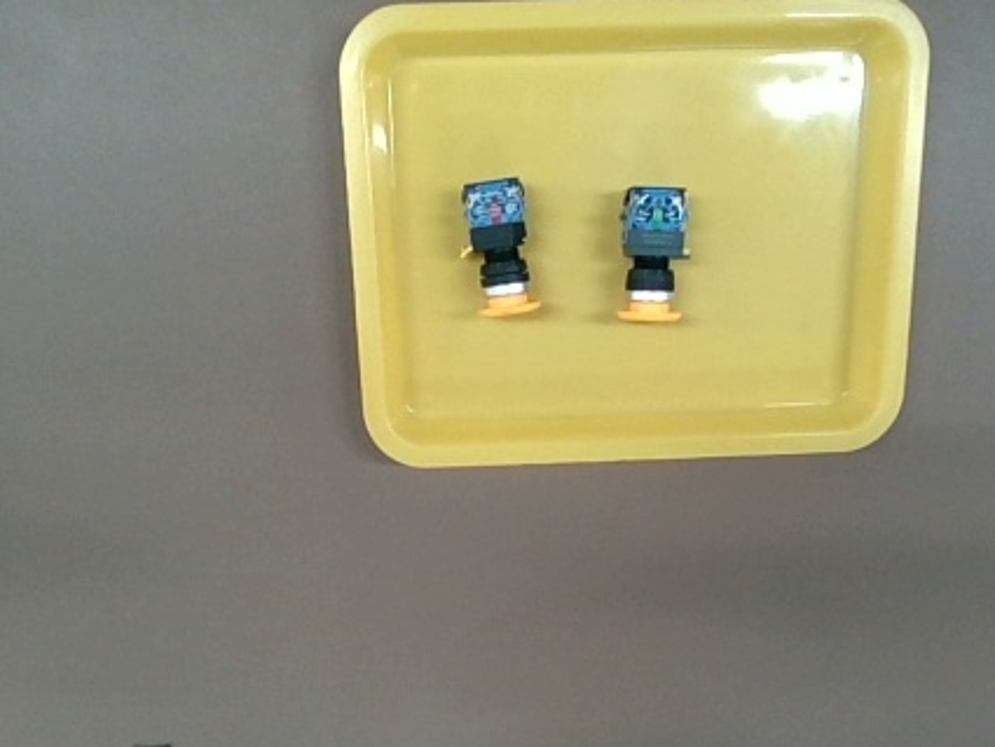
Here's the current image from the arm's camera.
The width of the yellow tray at (778,106) is 33.3 centimeters.
